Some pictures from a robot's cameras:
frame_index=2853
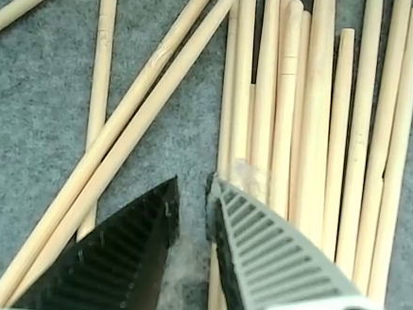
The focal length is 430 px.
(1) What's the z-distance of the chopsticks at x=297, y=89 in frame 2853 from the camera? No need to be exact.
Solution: approx. 138 mm
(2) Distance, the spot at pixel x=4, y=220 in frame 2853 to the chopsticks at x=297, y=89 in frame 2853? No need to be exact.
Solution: approx. 104 mm
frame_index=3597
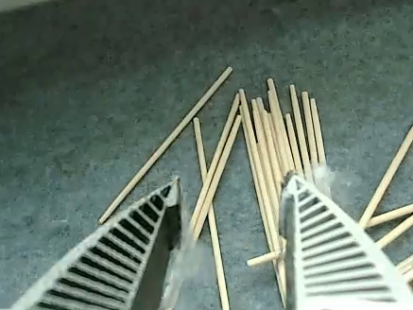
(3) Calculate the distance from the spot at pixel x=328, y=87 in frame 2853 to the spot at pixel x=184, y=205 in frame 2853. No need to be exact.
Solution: approx. 61 mm
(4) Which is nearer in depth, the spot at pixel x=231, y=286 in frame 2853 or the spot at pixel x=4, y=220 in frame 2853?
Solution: the spot at pixel x=231, y=286 in frame 2853
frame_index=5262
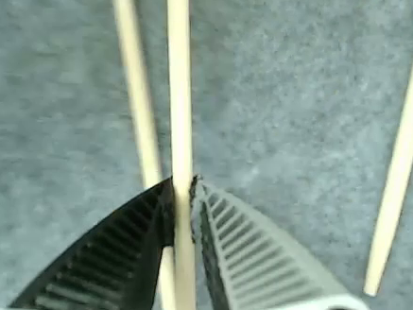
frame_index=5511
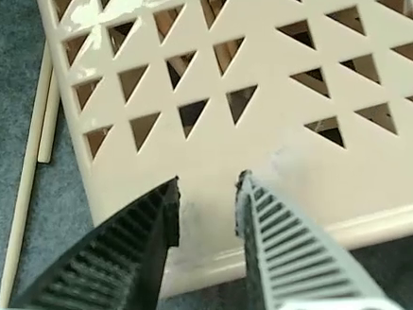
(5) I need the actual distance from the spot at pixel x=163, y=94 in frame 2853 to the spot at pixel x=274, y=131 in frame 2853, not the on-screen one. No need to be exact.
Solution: approx. 37 mm
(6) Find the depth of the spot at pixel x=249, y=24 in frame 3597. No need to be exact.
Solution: approx. 407 mm
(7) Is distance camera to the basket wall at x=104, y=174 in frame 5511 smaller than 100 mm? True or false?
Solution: false
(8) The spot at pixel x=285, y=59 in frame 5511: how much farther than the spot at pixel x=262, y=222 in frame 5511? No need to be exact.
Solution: approx. 52 mm
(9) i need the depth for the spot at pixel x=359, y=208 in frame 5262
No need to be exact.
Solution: approx. 157 mm
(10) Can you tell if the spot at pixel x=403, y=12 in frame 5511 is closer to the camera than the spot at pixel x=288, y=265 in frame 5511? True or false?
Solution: false
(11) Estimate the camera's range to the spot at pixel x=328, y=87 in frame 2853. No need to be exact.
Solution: approx. 139 mm
